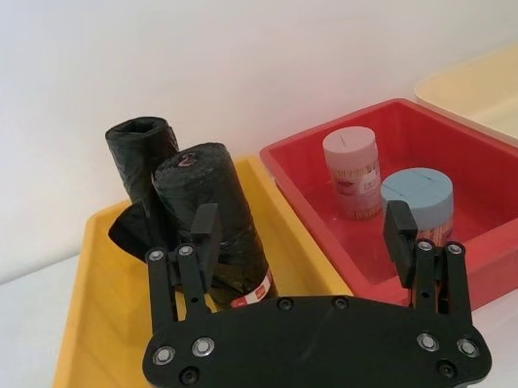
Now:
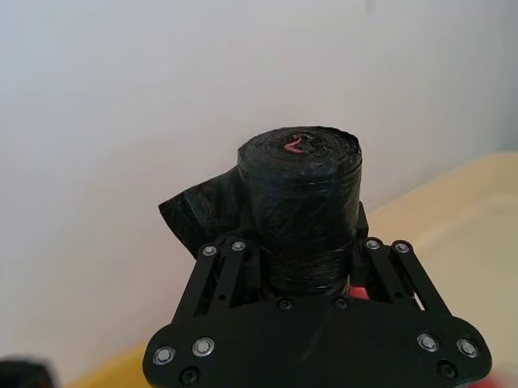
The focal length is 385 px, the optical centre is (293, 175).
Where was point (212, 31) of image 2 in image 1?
out of view
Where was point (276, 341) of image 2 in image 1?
on the gripper
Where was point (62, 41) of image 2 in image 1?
out of view
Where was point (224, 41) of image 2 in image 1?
out of view
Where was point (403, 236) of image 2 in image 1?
[491, 99]
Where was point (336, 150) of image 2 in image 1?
moved
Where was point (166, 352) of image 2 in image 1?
on the gripper
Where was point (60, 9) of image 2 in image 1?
out of view
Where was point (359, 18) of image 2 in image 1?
out of view
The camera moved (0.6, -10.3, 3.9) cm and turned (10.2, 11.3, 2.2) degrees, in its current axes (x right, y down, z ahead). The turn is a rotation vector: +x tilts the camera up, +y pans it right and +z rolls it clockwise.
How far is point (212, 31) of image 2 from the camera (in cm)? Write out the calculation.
Same point in image 1: out of view, so can't triangulate
Depth ≈ 36.0 cm
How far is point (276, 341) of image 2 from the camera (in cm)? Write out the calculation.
Same point in image 1: it moves with the camera, so can't triangulate
Depth ≈ 10.6 cm
